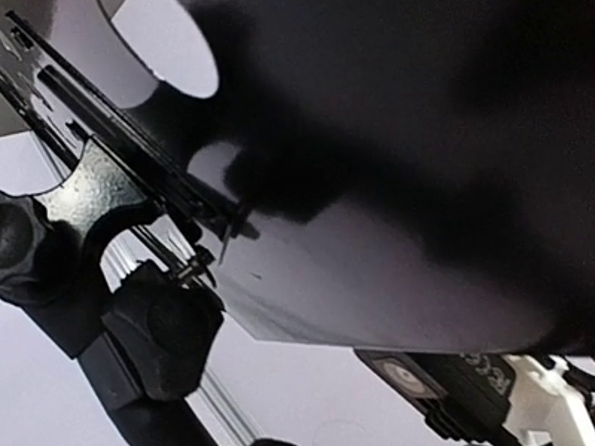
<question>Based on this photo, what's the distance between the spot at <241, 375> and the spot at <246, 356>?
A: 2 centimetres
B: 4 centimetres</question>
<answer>B: 4 centimetres</answer>
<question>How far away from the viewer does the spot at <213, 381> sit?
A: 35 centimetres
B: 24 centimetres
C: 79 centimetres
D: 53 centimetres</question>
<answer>C: 79 centimetres</answer>
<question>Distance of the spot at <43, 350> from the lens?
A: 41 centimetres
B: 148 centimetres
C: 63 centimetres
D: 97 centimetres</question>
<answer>C: 63 centimetres</answer>
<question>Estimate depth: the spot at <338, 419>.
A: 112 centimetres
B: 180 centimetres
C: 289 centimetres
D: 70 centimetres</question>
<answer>D: 70 centimetres</answer>
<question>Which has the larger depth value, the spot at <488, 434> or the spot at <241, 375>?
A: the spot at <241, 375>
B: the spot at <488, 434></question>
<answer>A: the spot at <241, 375></answer>
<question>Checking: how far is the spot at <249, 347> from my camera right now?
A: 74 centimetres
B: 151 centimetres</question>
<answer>A: 74 centimetres</answer>
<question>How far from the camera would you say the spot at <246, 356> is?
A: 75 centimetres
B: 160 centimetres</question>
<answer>A: 75 centimetres</answer>
